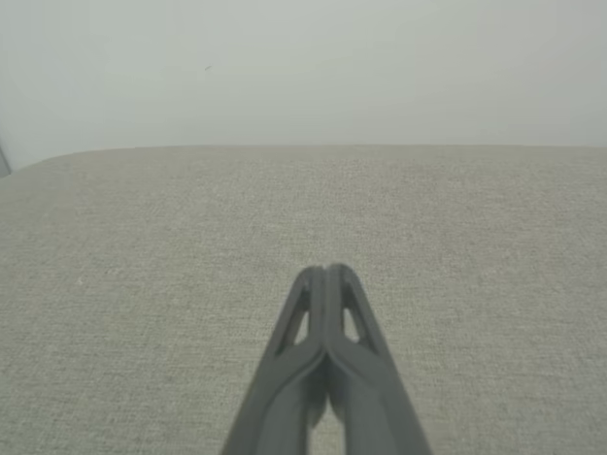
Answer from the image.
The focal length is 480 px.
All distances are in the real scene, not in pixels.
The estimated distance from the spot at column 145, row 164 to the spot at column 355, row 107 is 30.1 cm.
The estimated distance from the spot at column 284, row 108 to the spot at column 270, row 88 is 3.1 cm.
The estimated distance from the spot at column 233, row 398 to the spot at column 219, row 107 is 53.7 cm.
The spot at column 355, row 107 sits 65.7 cm from the camera.
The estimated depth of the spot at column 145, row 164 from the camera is 48.9 cm.
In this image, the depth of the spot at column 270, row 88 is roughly 66.5 cm.
